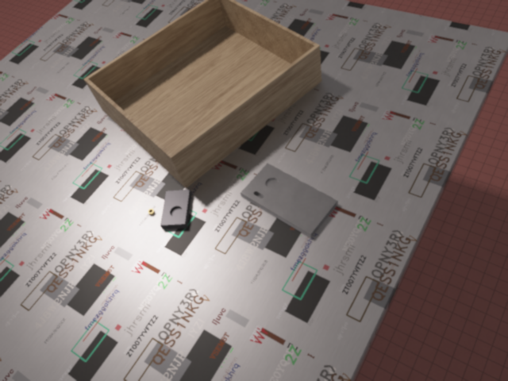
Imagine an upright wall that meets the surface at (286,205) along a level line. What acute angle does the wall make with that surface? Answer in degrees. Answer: 90°
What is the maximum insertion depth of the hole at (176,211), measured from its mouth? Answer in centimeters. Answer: 0.5 cm
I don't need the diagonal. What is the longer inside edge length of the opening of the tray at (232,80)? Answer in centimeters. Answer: 30.5 cm
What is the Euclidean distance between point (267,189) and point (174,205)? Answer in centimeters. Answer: 14.8 cm
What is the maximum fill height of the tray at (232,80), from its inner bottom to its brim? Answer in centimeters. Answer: 7.3 cm
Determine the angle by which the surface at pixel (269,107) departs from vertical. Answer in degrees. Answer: 0°
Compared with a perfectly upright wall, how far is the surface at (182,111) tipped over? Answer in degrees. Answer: 90°
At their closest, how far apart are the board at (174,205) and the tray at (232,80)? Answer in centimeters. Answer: 1.1 cm
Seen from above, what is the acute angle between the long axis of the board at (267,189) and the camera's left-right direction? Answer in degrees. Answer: 39°
